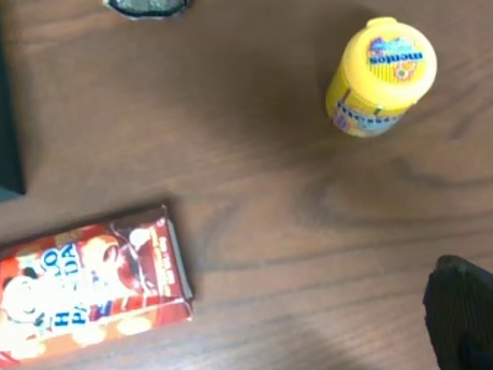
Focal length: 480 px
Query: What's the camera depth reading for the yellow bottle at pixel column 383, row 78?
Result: 29.3 cm
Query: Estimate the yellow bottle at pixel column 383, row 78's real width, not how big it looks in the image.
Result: 5.3 cm
